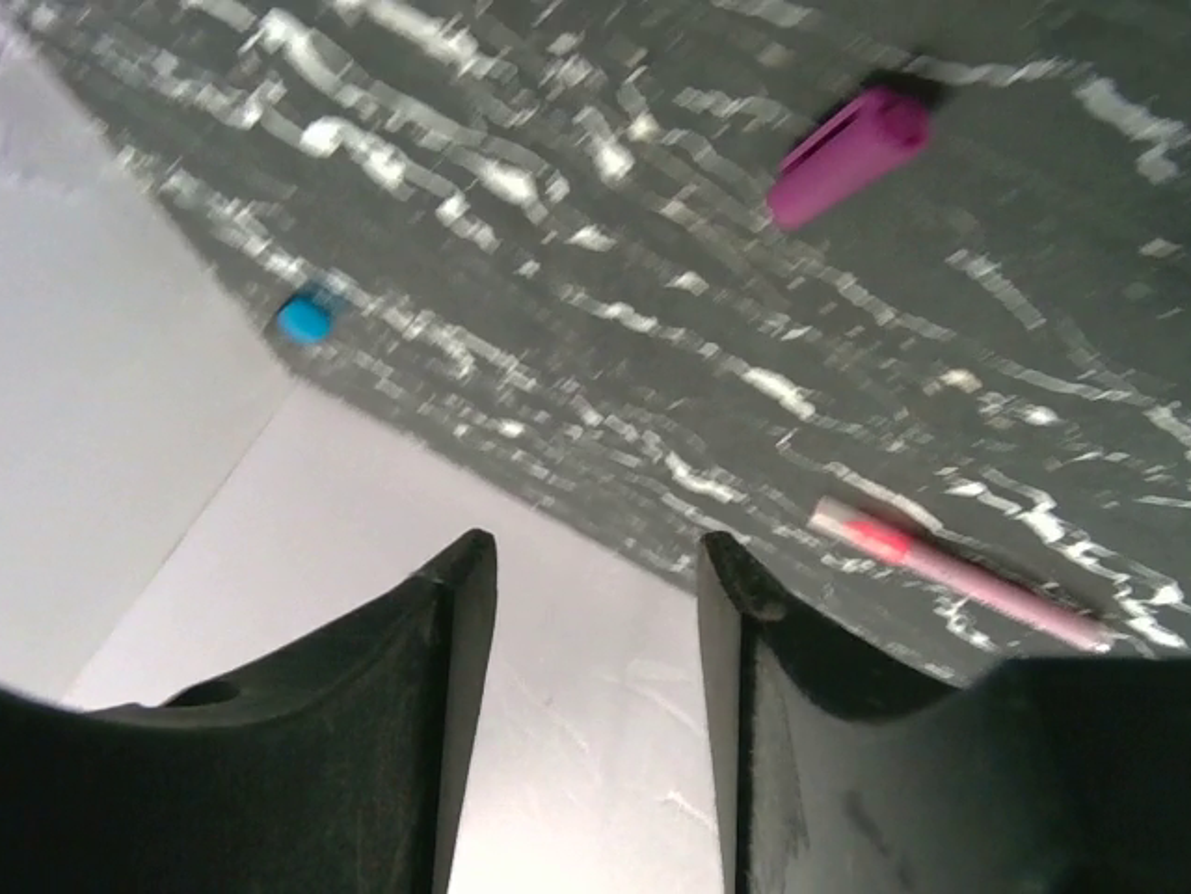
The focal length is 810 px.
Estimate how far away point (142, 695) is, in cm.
63.1
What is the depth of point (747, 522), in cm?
41.1
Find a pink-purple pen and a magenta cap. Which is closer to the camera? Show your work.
Pink-purple pen: pixel (963, 574), depth: about 31.1 cm
Magenta cap: pixel (851, 153), depth: about 15.6 cm
Compare the depths: 15.6 < 31.1
Closer: magenta cap
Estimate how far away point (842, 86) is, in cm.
15.6
